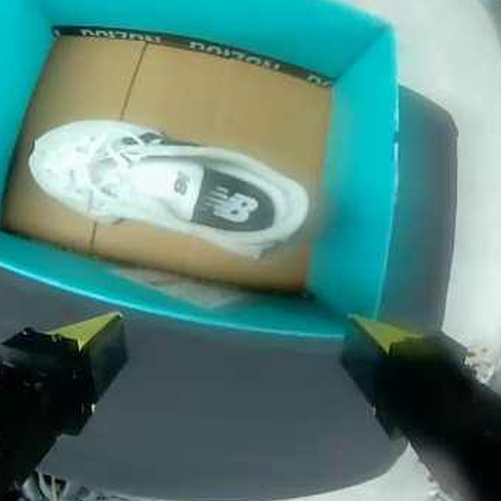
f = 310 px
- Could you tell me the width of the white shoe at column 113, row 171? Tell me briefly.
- Side to side, the width of the white shoe at column 113, row 171 is about 7.1cm.
